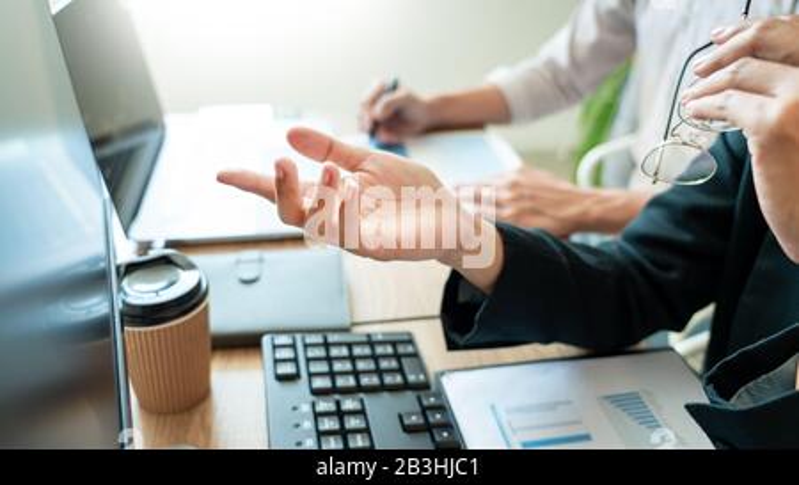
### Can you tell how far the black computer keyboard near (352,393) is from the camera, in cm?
100.5cm

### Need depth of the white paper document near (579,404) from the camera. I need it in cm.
100.4cm

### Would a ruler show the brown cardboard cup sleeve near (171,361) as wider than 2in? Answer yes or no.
yes

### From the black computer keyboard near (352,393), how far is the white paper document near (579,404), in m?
0.186m

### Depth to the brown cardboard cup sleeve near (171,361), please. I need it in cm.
97.1cm

